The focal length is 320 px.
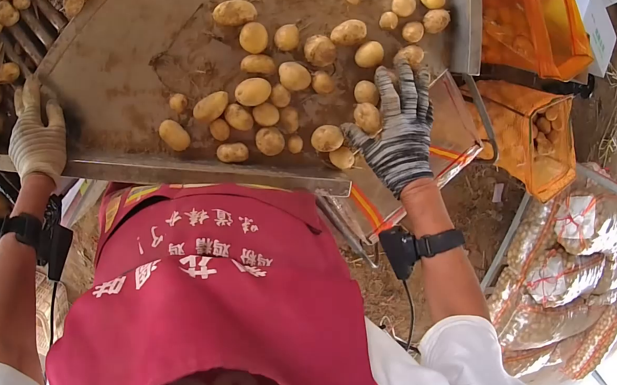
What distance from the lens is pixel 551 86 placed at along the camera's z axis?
1.288 meters

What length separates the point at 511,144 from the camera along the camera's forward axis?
0.785m

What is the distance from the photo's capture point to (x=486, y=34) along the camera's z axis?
85.2 centimetres

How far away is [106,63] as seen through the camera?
1.118 ft

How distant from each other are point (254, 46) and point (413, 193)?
274 mm

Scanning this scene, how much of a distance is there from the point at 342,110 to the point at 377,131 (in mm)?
66

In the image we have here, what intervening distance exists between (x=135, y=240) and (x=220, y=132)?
0.609 feet

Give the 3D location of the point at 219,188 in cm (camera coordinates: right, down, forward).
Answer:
(-9.3, -0.4, 32.6)

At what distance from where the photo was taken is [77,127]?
1.181ft

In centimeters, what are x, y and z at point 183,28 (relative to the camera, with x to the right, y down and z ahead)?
(-16.2, -21.1, 35.4)

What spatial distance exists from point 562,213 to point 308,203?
1.319 metres

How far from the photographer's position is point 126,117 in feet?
1.244

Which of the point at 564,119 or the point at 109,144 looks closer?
the point at 109,144

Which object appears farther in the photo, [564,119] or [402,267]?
[564,119]

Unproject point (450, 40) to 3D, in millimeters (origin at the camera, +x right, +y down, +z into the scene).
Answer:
(227, -237, 430)

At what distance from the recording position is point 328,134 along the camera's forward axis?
0.420m

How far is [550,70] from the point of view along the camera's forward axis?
61.7 centimetres

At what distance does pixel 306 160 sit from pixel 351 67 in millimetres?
149

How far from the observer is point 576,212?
3.260 ft

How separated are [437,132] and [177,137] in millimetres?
1074
